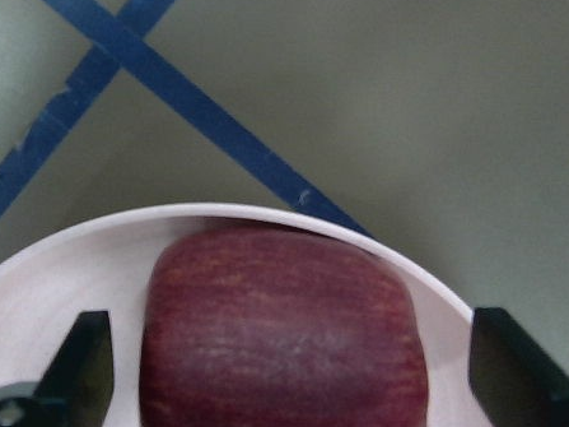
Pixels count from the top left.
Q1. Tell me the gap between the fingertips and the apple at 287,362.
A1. About 1.5 inches

